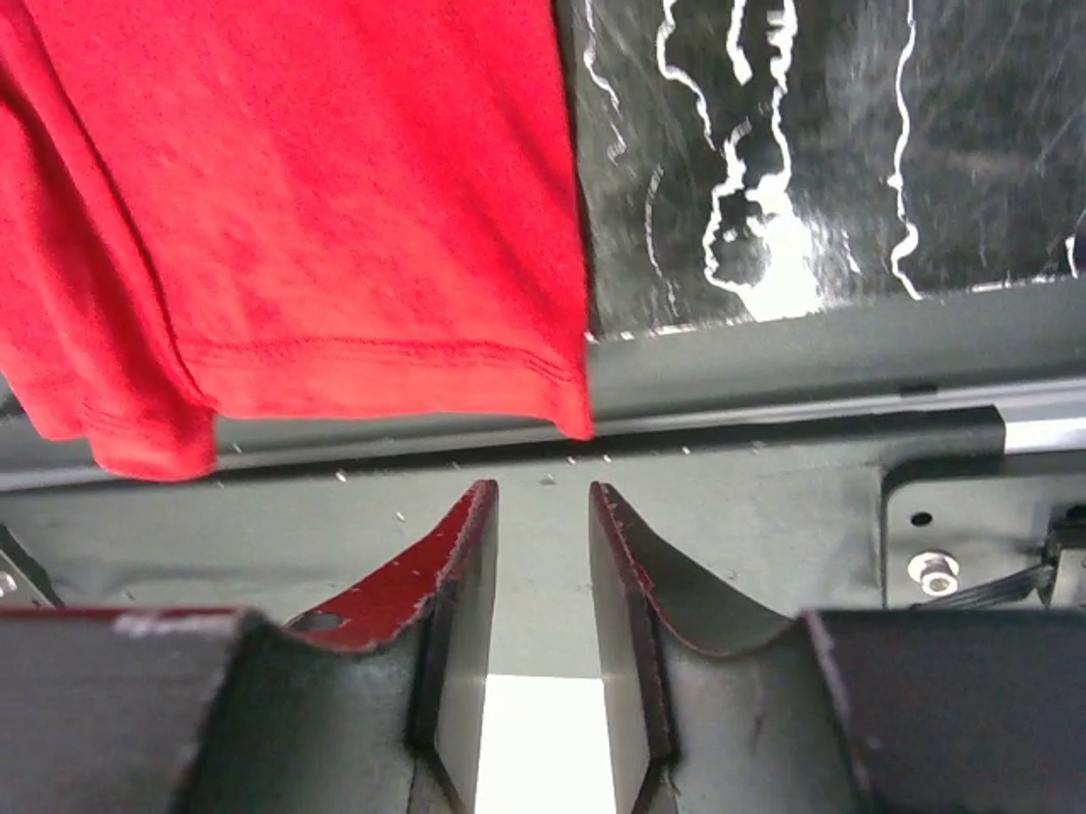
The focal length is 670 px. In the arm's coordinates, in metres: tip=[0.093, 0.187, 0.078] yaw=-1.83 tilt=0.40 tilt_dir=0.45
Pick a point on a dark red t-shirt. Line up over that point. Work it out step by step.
Dark red t-shirt: at (280, 207)
Going straight down, the gripper lands at: (606, 351)
Offset right in the image ≈ -0.099 m
Offset up in the image ≈ 0.042 m
Image right, in the arm's axes = (cos(yaw), sin(yaw)) = (cos(-1.83), sin(-1.83)) = (-0.256, -0.967)
Image up, in the arm's axes = (-sin(yaw), cos(yaw)) = (0.967, -0.256)
Move = offset right * image right + offset up * image up = -0.099 * (-0.256, -0.967) + 0.042 * (0.967, -0.256) = (0.066, 0.085) m
Goal = tip + move = (0.093, 0.187) + (0.066, 0.085) = (0.159, 0.272) m
Length of the move = sqrt(0.066^2 + 0.085^2) = 0.108 m
Lined up already (within 0.02 m)? 0.108 >= 0.02, so no
